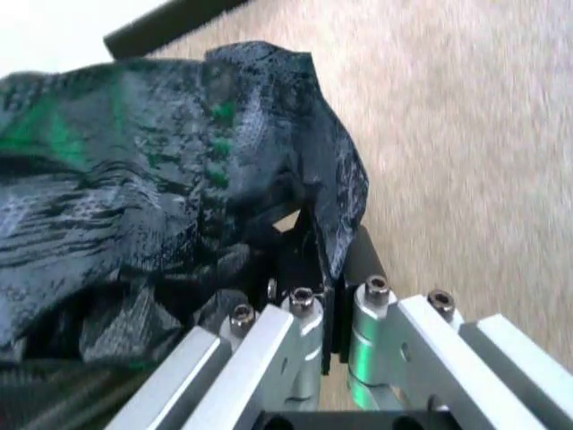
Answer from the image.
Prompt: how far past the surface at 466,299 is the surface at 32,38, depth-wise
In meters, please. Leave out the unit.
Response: 0.169

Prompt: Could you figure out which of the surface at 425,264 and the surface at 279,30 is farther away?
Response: surface at 279,30

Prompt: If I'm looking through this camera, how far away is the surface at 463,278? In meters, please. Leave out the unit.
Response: 0.281

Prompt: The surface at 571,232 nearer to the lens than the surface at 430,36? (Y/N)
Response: Y

